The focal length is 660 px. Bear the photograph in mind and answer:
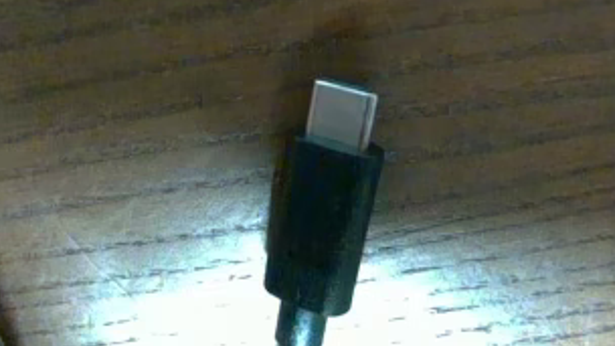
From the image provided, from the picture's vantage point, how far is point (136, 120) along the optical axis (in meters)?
0.085

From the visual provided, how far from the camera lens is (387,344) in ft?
0.325

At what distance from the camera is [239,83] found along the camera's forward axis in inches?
3.28

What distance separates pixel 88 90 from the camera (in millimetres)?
84

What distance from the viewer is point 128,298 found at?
9.6 centimetres

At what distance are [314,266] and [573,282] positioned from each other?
39 mm

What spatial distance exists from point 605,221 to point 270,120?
4.9 cm

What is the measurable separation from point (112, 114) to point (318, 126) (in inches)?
1.05

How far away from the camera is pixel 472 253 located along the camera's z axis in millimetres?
93

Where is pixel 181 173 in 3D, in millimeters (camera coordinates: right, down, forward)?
(-17, 0, 88)

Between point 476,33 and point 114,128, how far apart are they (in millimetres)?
48

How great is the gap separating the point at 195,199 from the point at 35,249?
2.4cm

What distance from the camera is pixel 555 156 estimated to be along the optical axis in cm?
8.7

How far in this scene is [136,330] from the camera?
98 mm

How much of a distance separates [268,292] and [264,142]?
20 mm

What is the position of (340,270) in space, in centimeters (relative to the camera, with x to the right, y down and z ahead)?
(0.4, 1.2, 8.5)

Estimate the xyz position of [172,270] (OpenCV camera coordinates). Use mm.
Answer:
(-19, 14, 94)

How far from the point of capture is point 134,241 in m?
0.092
